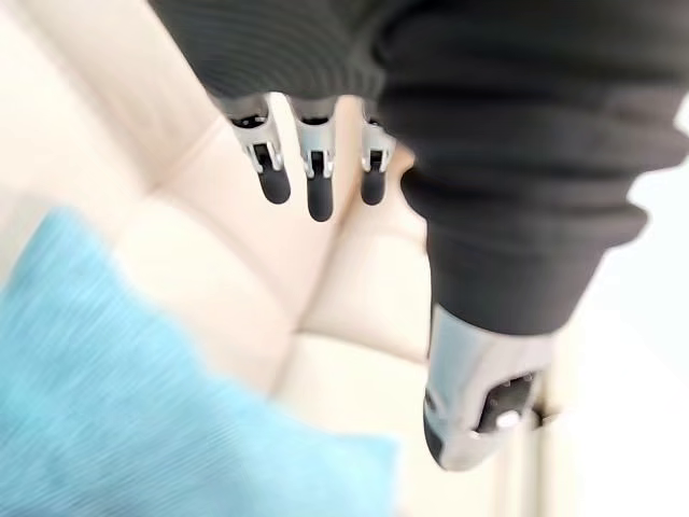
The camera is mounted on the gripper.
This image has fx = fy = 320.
Distance from camera to the point at (20, 311): does it exceed 70mm? Yes or no?
Yes
How far does the point at (598, 262) lie from the point of view of this shot? Measure in mm.
64mm
What's the range from the camera to the point at (483, 345)? Measure in mm.
74mm
What is the depth value of the point at (457, 157)? Measure in mm.
62mm
Distance of the point at (50, 429) from the lens? Measure in mm.
153mm
